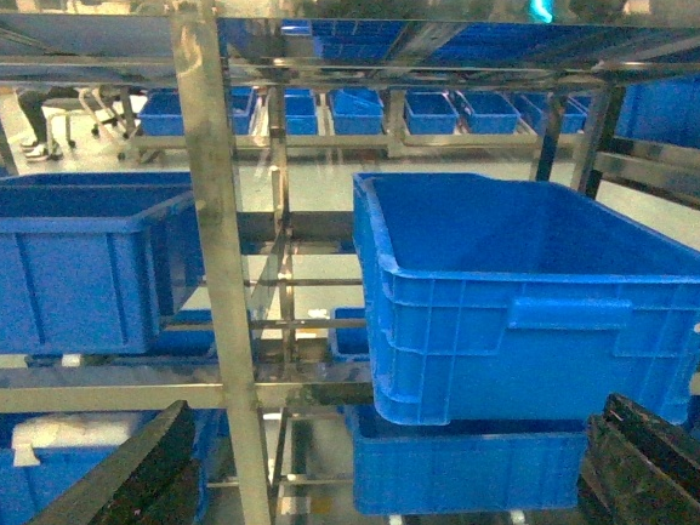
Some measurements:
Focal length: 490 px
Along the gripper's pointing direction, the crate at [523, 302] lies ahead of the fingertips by 27 cm.
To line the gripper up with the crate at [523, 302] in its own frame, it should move 13 cm right and 14 cm down.
